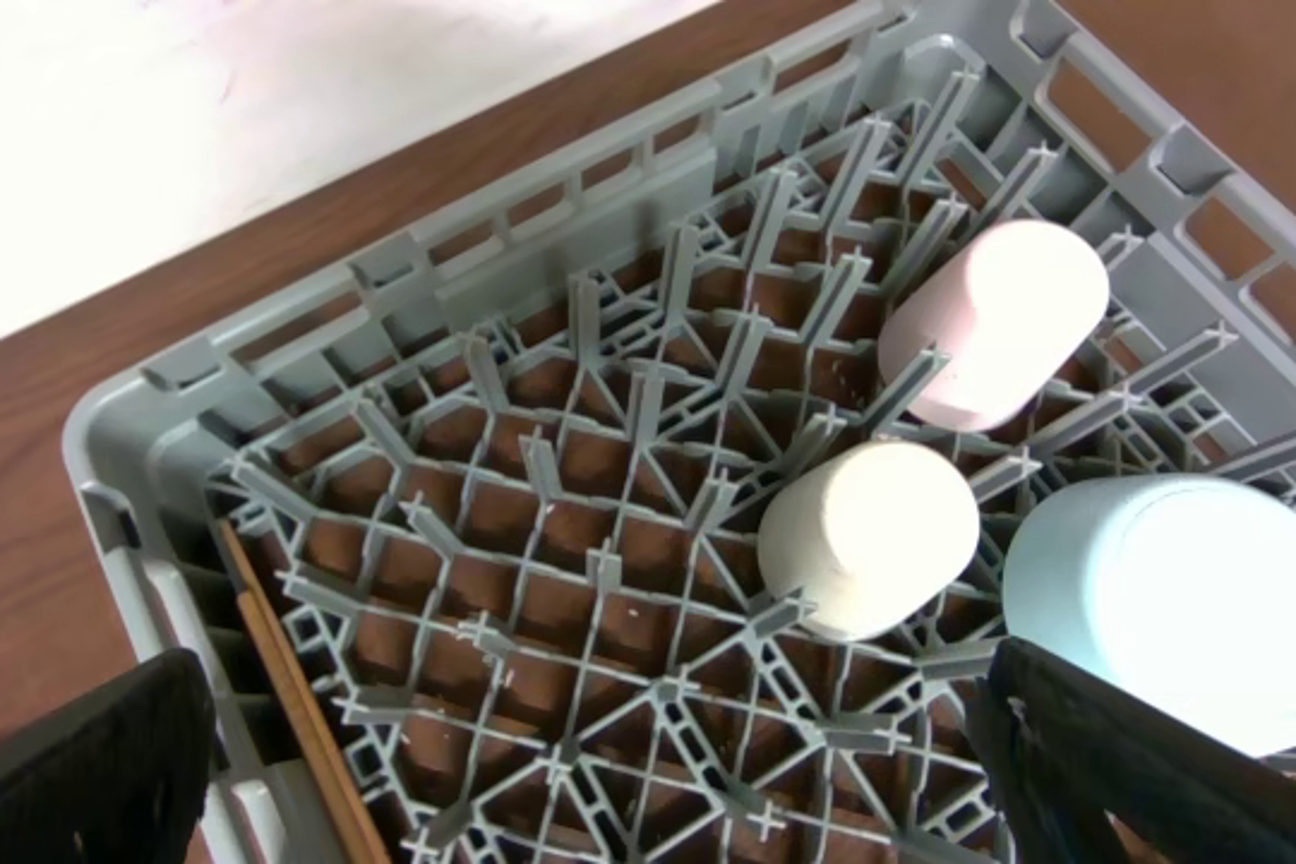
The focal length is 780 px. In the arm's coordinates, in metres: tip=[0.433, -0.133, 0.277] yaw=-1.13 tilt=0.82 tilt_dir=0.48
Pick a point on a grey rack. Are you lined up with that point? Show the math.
Grey rack: at (495, 428)
Where the gripper would land if lowered vertically: (607, 741)
Error right in the picture ≈ -0.056 m
Error up in the picture ≈ 0.148 m
Picture right, in the arm's axes = (cos(yaw), sin(yaw)) = (cos(-1.13), sin(-1.13)) = (0.427, -0.904)
Picture up, in the arm's axes = (-sin(yaw), cos(yaw)) = (0.904, 0.427)
Move = error right * picture right + error up * picture up = -0.056 * (0.427, -0.904) + 0.148 * (0.904, 0.427) = (0.110, 0.114) m
New position = tip + move = (0.433, -0.133) + (0.110, 0.114) = (0.543, -0.019) m
Length of the move = sqrt(0.110^2 + 0.114^2) = 0.158 m
Lined up (within 0.02 m)? 0.158 >= 0.02, so no
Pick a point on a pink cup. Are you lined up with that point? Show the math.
Pink cup: at (1006, 308)
Where the gripper would land if lowered vertically: (607, 741)
Error right in the picture ≈ 0.162 m
Error up in the picture ≈ 0.160 m
Picture right, in the arm's axes = (cos(yaw), sin(yaw)) = (cos(-1.13), sin(-1.13)) = (0.427, -0.904)
Picture up, in the arm's axes = (-sin(yaw), cos(yaw)) = (0.904, 0.427)
Move = error right * picture right + error up * picture up = 0.162 * (0.427, -0.904) + 0.160 * (0.904, 0.427) = (0.214, -0.078) m
New position = tip + move = (0.433, -0.133) + (0.214, -0.078) = (0.647, -0.211) m
Length of the move = sqrt(0.214^2 + (-0.078)^2) = 0.228 m
Lined up (within 0.02 m)? 0.228 >= 0.02, so no
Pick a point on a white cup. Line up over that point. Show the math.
White cup: at (867, 529)
Where the gripper would land if lowered vertically: (607, 741)
Error right in the picture ≈ 0.095 m
Error up in the picture ≈ 0.070 m
Picture right, in the arm's axes = (cos(yaw), sin(yaw)) = (cos(-1.13), sin(-1.13)) = (0.427, -0.904)
Picture up, in the arm's axes = (-sin(yaw), cos(yaw)) = (0.904, 0.427)
Move = error right * picture right + error up * picture up = 0.095 * (0.427, -0.904) + 0.070 * (0.904, 0.427) = (0.104, -0.056) m
New position = tip + move = (0.433, -0.133) + (0.104, -0.056) = (0.537, -0.189) m
Length of the move = sqrt(0.104^2 + (-0.056)^2) = 0.118 m
Lined up before the move (within 0.02 m)? 0.118 >= 0.02, so no
